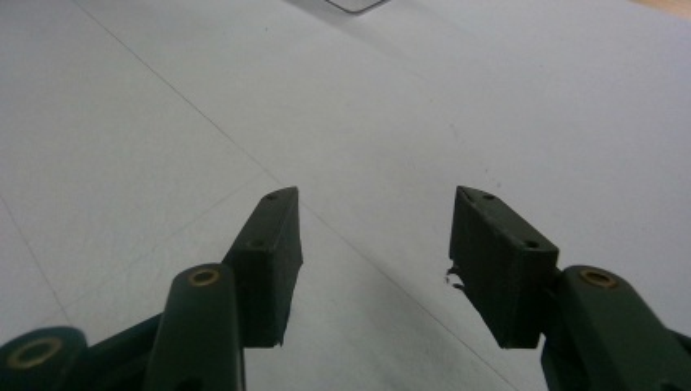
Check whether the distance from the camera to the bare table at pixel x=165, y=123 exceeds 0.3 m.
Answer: Nope.
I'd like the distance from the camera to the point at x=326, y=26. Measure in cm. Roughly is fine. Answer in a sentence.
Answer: The point at x=326, y=26 appears at a camera distance of 24 cm.
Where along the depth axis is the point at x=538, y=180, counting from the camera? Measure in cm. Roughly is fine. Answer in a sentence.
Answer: The estimated depth of the point at x=538, y=180 from the camera is 17 cm.
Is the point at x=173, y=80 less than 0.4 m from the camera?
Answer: Yep.
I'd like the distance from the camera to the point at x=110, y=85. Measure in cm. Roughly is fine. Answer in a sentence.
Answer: Along the camera's viewing axis, the point at x=110, y=85 is 20 cm out.
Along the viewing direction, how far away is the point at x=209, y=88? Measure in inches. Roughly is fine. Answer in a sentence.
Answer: The depth of the point at x=209, y=88 is 8 in.
